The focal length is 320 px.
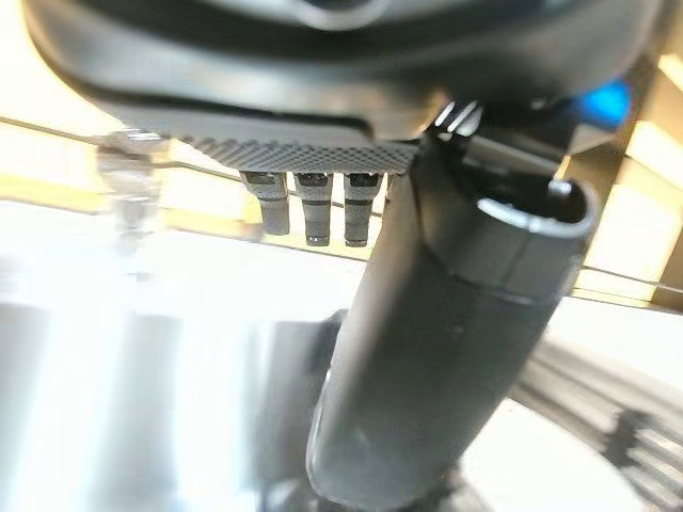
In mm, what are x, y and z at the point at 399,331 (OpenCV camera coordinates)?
(8, 12, 62)

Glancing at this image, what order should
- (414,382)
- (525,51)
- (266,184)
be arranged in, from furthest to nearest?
(266,184) > (414,382) > (525,51)

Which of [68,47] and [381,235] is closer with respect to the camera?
[68,47]

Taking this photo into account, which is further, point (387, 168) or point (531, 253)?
point (387, 168)

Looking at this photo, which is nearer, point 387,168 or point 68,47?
point 68,47

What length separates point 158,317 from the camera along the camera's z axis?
0.896ft

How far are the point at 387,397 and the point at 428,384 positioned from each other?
0.01m

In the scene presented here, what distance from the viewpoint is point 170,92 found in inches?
1.85

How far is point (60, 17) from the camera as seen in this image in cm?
3.9

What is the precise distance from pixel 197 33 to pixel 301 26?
13 mm

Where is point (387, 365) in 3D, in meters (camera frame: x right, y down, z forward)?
(0.006, 0.019, 0.066)

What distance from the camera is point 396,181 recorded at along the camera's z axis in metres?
0.07

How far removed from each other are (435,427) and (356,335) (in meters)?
0.03

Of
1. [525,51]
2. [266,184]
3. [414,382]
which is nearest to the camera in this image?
[525,51]

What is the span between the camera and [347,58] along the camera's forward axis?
0.04 metres

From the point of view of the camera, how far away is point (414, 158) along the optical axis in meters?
0.06

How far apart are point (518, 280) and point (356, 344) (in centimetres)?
3.6

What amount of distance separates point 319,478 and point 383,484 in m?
0.02

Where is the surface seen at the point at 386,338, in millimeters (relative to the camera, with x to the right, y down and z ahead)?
(6, 14, 64)

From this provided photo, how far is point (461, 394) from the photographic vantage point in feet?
0.21

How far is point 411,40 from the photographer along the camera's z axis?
0.130ft

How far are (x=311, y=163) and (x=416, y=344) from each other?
45 millimetres

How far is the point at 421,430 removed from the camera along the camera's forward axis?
0.07 m
